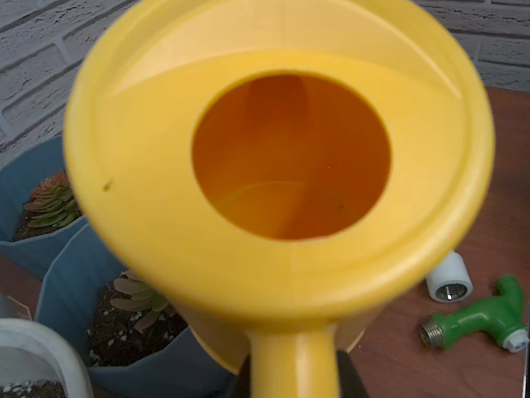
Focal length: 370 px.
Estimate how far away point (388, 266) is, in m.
0.061
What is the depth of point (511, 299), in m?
0.317
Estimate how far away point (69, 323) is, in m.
0.266
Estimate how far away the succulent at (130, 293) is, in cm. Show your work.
Physical size ≈ 4.4 cm
Edge pixels: (116, 279), (156, 319)
Apparent size = sqrt((156 - 116)^2 + (319 - 279)^2) = 57 px
Distance = focal length * physical size / apparent size = 370 * 4.4 / 57 = 28.6 cm
